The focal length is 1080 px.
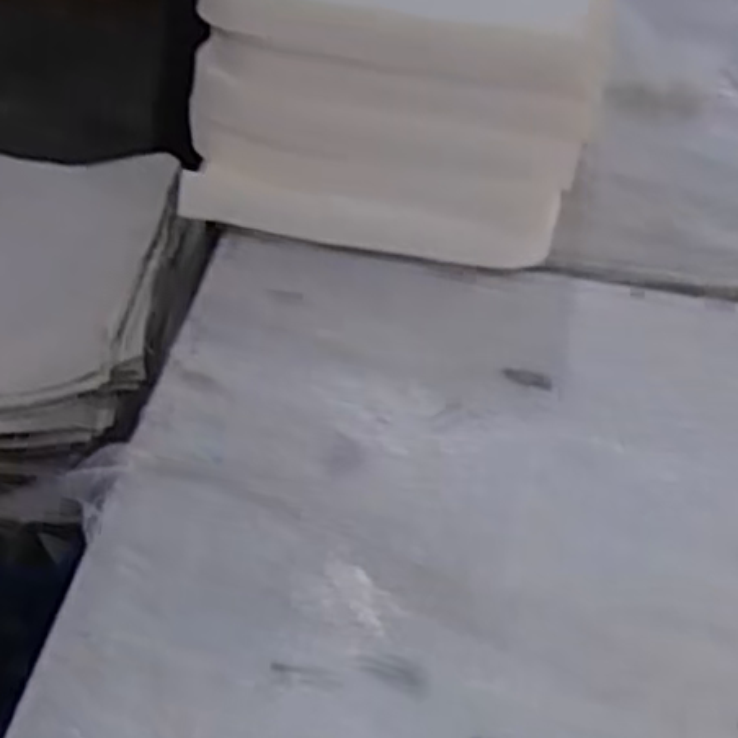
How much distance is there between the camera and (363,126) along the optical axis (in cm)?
115.7

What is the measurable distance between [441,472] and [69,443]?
0.401 meters

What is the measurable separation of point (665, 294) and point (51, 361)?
2.190ft

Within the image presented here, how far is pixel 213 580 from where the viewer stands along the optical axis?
34.88 inches

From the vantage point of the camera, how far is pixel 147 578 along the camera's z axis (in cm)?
87.6

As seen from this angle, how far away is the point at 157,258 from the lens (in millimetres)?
1285

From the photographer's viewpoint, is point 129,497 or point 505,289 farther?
point 505,289

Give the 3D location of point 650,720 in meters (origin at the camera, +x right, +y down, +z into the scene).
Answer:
(0.206, 0.258, 0.840)

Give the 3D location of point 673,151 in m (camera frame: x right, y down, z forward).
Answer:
(0.413, -0.299, 1.507)

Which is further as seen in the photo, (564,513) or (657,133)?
(657,133)

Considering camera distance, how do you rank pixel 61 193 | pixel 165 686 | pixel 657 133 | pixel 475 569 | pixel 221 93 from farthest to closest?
pixel 657 133, pixel 61 193, pixel 221 93, pixel 475 569, pixel 165 686

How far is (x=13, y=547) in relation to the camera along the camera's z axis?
1.227 metres

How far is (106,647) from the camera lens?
83.0 centimetres

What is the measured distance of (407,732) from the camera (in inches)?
31.91

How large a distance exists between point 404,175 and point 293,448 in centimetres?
35.0

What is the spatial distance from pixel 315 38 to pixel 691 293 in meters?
0.497

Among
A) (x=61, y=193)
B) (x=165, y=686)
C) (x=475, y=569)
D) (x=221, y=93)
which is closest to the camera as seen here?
(x=165, y=686)

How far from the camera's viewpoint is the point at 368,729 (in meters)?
0.810

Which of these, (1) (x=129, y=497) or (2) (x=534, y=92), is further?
(2) (x=534, y=92)

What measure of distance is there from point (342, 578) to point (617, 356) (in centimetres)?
40.5

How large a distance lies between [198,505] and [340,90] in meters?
0.475

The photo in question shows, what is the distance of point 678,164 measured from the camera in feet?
4.897

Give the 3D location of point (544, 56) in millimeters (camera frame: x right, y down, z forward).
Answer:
(173, -310, 1076)
